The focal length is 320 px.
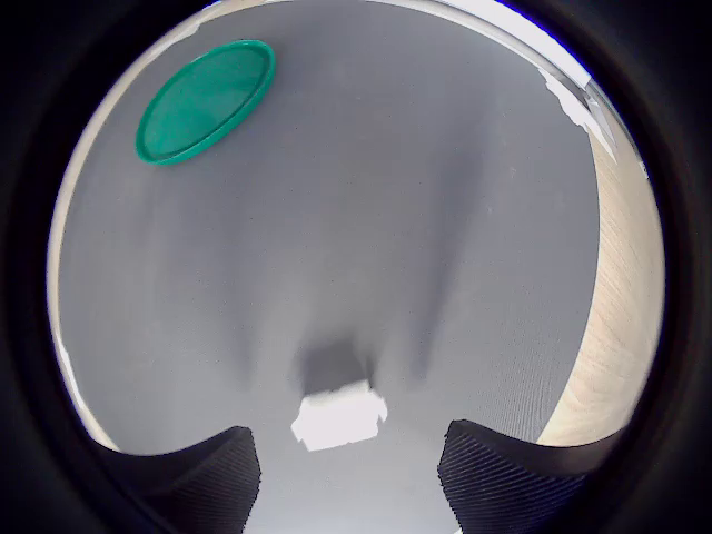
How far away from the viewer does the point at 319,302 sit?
0.11 meters

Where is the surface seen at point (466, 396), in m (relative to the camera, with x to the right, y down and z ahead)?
(0.042, 0.047, 0.108)

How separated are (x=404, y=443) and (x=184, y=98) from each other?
19.2 centimetres

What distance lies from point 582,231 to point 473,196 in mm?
70

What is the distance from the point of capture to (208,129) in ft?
0.33

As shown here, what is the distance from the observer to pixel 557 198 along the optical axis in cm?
11.2

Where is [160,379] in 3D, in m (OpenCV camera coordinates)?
(-0.089, 0.047, 0.102)

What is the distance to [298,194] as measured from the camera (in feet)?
0.35

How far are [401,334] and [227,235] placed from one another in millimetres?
71

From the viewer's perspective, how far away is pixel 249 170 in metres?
0.10

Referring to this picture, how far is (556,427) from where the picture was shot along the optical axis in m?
0.11

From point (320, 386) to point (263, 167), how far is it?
82 millimetres

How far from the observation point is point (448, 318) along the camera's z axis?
0.11m

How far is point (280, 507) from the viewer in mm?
102

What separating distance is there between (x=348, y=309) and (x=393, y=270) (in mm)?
20

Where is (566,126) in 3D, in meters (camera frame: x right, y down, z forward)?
(0.127, -0.092, 0.114)

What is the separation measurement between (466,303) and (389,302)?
2.8 centimetres

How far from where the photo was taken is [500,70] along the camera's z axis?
4.42 inches
